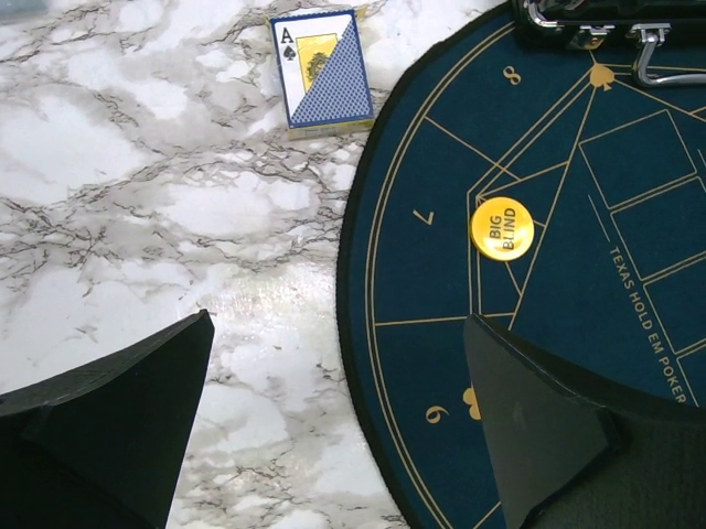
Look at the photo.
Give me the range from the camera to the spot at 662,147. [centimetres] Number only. 36.0
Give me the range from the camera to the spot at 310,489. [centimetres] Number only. 31.1
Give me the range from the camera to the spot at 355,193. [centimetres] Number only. 33.5
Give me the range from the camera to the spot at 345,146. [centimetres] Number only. 34.1
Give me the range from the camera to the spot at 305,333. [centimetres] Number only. 32.3
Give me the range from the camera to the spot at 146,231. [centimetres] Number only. 32.1
